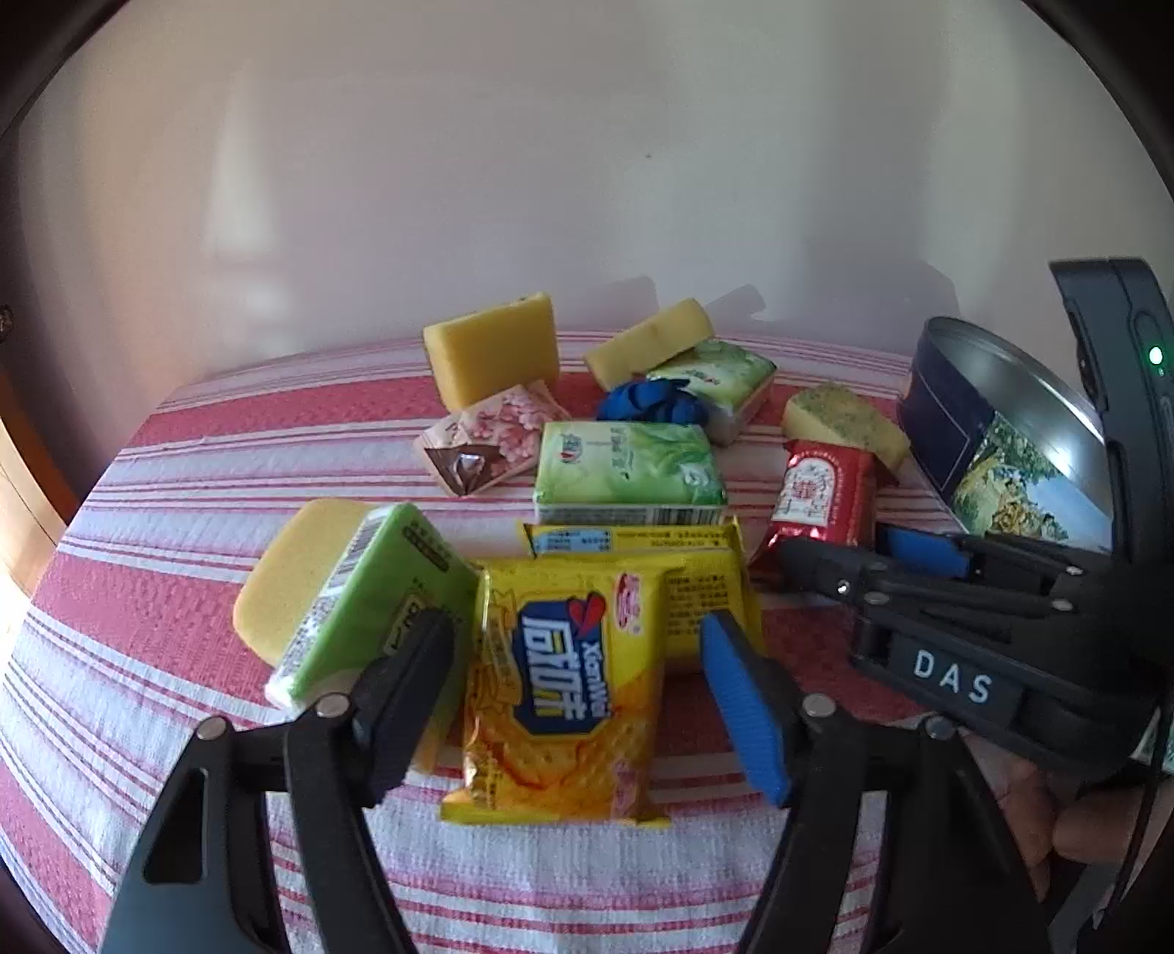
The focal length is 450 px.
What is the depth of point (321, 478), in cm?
20.9
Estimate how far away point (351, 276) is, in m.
0.295
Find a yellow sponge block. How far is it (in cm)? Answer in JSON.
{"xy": [486, 352], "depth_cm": 21.7}
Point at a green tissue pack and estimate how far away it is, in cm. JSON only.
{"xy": [601, 472], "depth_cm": 16.5}
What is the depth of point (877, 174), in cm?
22.3
